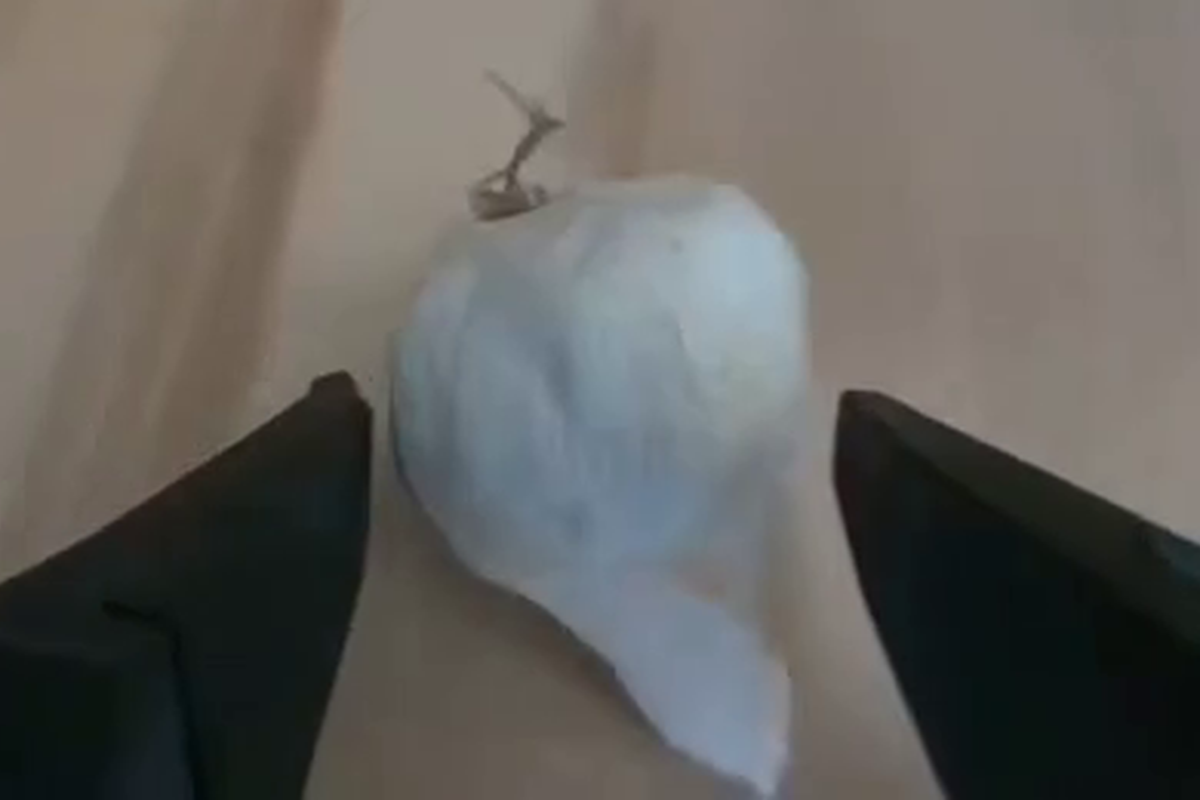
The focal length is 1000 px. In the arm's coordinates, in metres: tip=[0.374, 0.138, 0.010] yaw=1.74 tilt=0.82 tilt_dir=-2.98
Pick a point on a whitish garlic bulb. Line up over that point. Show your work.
Whitish garlic bulb: at (601, 364)
Going straight down, the gripper lands at: (620, 424)
Error right in the image ≈ -0.003 m
Error up in the image ≈ 0.001 m
Image right, in the arm's axes = (cos(yaw), sin(yaw)) = (cos(1.74), sin(1.74)) = (-0.168, 0.986)
Image up, in the arm's axes = (-sin(yaw), cos(yaw)) = (-0.986, -0.168)
Move = error right × image right + error up × image up = -0.003 × (-0.168, 0.986) + 0.001 × (-0.986, -0.168) = (0.000, -0.003) m
New position = tip + move = (0.374, 0.138) + (0.000, -0.003) = (0.374, 0.135) m
Distance to move = √(0.000² + (-0.003)²) = 0.003 m
Lined up before moving (within 0.02 m)? 0.003 < 0.02, so yes
